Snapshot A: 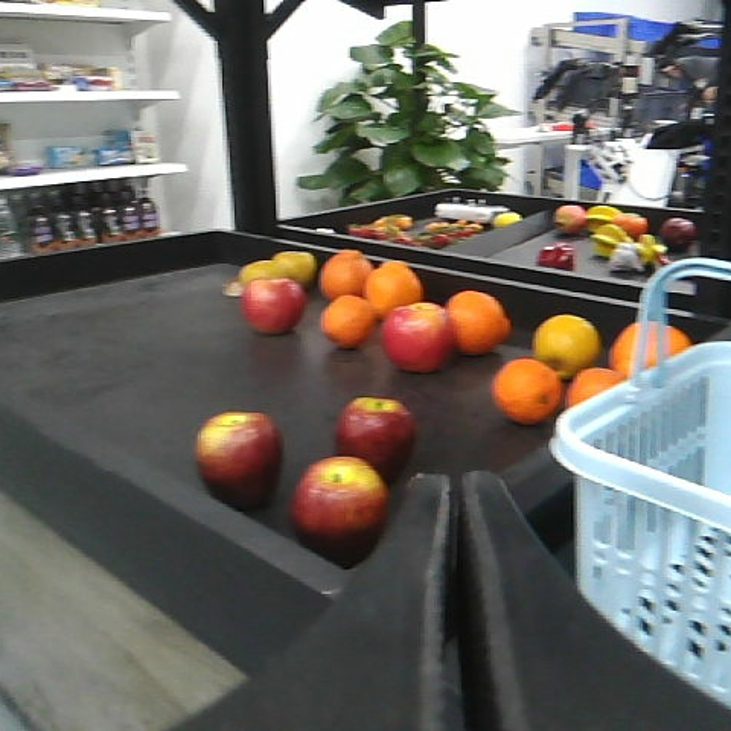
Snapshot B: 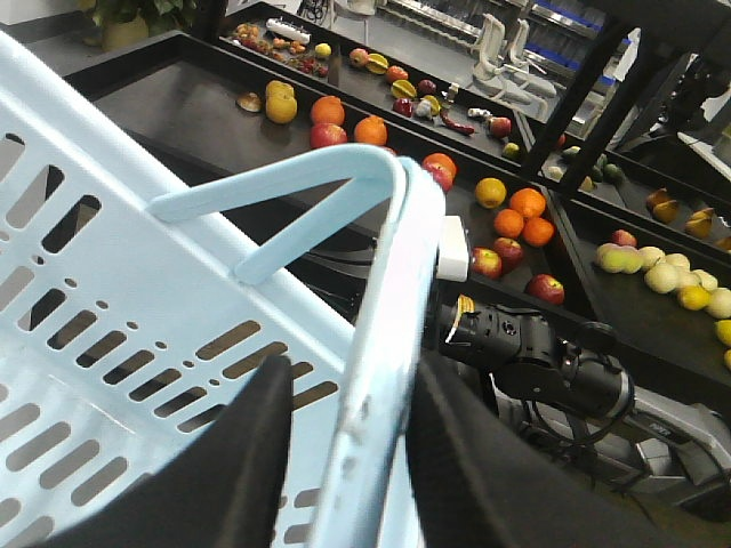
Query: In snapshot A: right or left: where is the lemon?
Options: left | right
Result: right
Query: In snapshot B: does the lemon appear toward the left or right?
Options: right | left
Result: right
